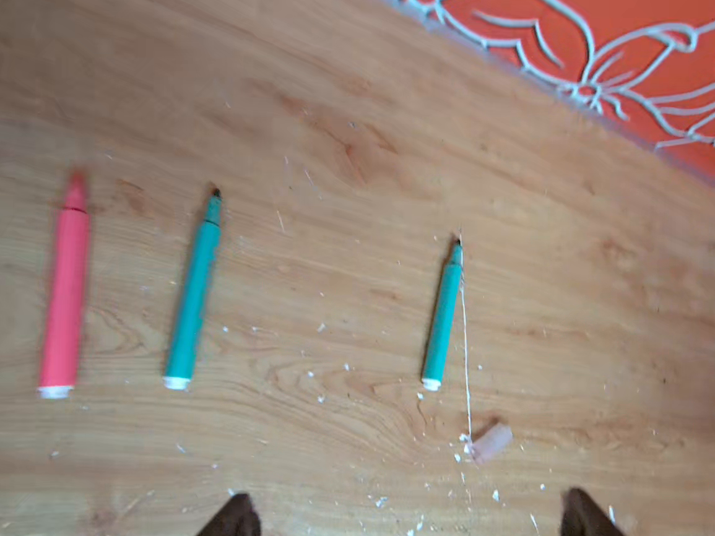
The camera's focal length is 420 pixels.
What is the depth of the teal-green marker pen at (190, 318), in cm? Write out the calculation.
Real size ≈ 12.3 cm
Opposite edges: (175, 389), (218, 190)
Apparent size = √((218 - 175)² + (389 - 190)²) = 204 px
Distance = focal length · real size / apparent size = 420 · 12.3 / 204 = 25.3 cm
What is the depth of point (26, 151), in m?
0.249
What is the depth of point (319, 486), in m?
0.283
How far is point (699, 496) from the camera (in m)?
0.449
